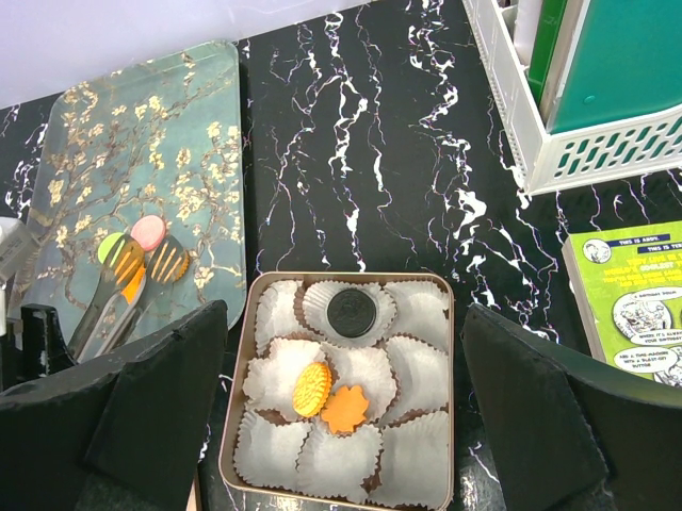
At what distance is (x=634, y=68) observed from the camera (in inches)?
11.18

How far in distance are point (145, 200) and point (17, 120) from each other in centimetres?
34.5

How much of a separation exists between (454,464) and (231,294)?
27.2 cm

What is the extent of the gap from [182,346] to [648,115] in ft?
1.263

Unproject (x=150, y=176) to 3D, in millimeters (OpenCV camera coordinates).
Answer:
(-253, -109, 541)

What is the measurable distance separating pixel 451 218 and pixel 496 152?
0.301ft

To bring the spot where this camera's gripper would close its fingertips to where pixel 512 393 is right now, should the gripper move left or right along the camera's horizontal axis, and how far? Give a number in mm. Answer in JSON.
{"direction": "right", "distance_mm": 44}

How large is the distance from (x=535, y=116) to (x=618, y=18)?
109mm

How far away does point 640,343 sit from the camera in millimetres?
323

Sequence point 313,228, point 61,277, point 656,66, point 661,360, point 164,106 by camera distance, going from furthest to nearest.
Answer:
point 164,106 → point 61,277 → point 313,228 → point 661,360 → point 656,66

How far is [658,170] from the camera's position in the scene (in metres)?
0.399

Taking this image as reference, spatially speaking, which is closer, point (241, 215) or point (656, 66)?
point (656, 66)

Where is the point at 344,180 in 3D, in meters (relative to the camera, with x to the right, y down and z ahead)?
(-0.001, -0.091, 0.479)

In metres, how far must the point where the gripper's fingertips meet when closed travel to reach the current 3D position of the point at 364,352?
0.240

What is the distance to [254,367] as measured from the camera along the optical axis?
0.382 metres

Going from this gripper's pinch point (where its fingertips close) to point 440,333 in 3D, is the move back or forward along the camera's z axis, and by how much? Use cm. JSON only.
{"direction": "forward", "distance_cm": 21.4}

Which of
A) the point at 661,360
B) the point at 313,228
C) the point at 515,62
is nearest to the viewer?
the point at 661,360

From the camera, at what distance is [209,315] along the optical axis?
0.435 feet

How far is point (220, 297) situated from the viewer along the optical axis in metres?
0.451

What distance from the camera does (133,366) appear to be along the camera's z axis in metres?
0.089

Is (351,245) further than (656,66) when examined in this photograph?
Yes

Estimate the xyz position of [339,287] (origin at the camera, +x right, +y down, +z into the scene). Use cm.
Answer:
(-0.6, 2.7, 41.1)

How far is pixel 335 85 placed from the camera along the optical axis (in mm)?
539

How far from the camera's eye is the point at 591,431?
70 millimetres

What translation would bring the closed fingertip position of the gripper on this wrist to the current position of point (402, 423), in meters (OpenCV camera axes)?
(0.049, 0.115, 0.194)

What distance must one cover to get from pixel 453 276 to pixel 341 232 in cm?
12.7

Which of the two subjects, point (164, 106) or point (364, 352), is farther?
point (164, 106)
